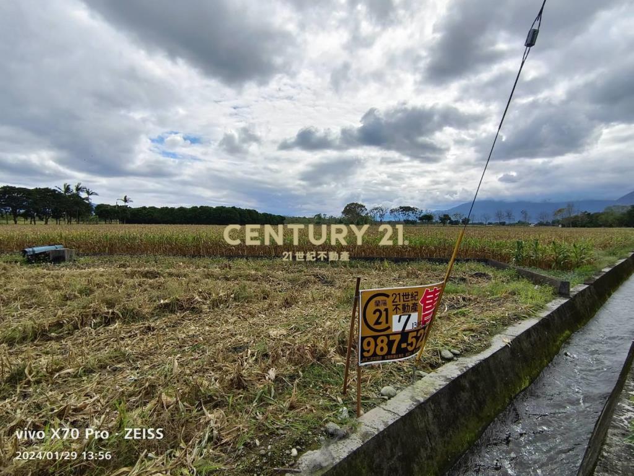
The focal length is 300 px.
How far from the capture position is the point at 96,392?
7.98ft

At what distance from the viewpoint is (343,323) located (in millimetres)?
4062

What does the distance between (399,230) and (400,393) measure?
456 inches

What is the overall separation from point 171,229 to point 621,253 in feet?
84.7

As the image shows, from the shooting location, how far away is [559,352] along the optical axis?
4570 millimetres

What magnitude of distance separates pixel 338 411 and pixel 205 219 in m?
59.4

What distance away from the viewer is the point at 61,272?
703 centimetres

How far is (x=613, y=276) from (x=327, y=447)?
11556 mm

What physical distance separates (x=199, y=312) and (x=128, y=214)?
6625cm

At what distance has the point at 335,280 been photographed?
24.3ft

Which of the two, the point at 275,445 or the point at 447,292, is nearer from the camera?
the point at 275,445

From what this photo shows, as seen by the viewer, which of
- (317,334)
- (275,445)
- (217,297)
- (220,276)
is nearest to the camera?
(275,445)

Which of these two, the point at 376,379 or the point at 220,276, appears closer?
the point at 376,379

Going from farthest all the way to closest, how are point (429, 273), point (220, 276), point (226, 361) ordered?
point (429, 273)
point (220, 276)
point (226, 361)

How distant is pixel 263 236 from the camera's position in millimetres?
13781

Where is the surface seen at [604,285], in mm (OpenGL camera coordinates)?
(7701, -1268, -8000)

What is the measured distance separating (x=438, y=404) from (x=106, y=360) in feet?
10.3

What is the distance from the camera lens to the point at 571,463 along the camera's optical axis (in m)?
2.43

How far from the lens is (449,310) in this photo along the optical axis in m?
4.85

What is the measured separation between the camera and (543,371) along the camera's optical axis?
3963mm

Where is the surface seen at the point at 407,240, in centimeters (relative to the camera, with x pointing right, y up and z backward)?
(367, -11, -1218)

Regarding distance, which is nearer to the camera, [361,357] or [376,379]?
[361,357]

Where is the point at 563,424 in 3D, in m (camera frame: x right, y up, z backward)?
(2.41, -1.82, -2.91)
